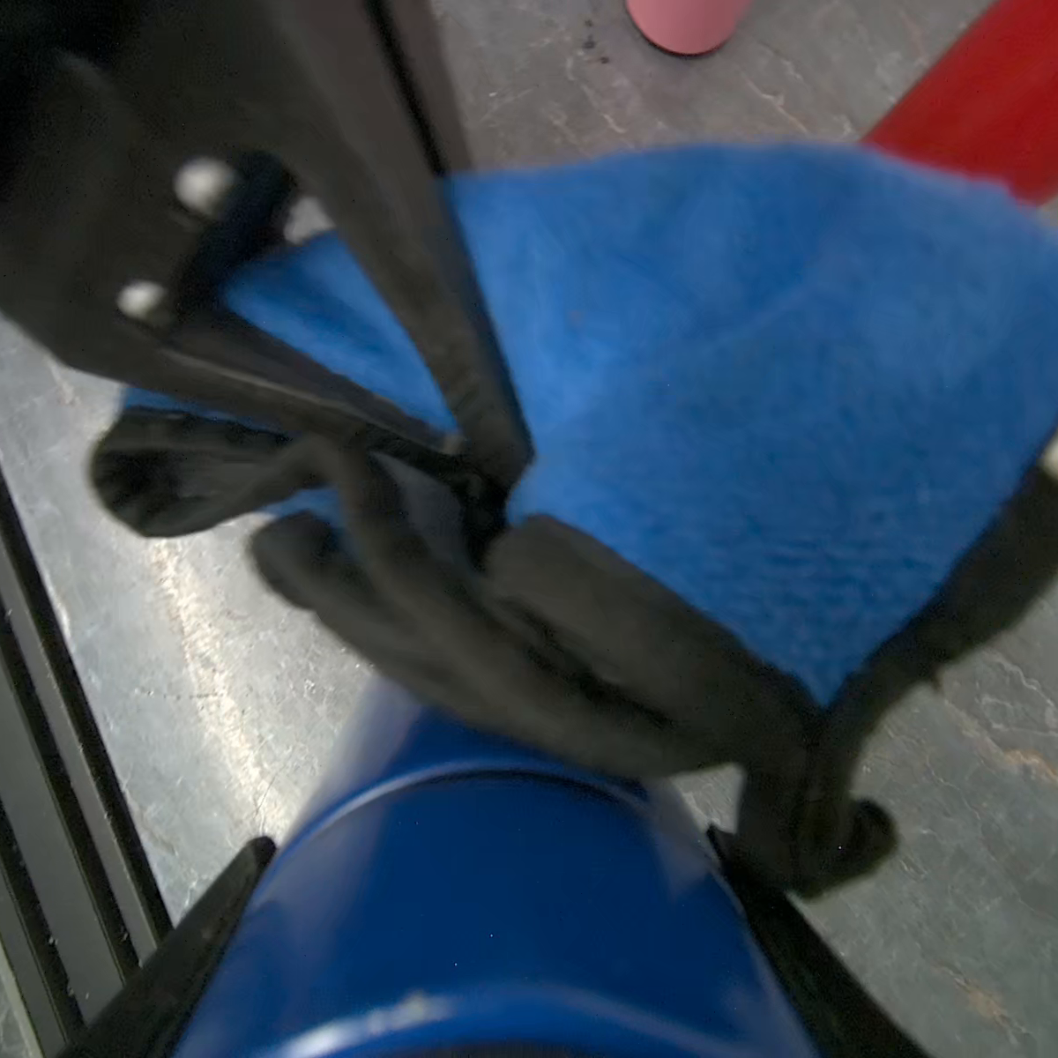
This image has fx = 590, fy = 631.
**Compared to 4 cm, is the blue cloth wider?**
Yes.

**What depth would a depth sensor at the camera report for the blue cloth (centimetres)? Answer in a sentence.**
The blue cloth lies at roughly 6.8 cm from the camera.

